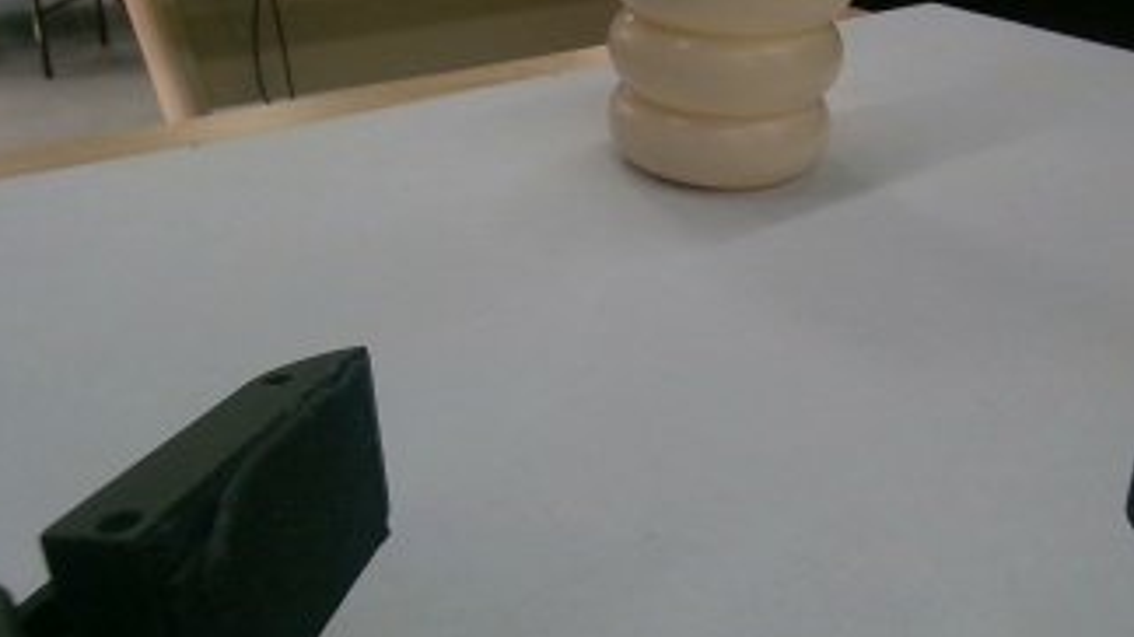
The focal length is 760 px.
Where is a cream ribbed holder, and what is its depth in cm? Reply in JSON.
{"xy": [722, 36], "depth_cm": 29.7}
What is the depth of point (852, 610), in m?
0.167
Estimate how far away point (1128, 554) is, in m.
0.182
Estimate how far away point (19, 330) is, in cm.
23.3
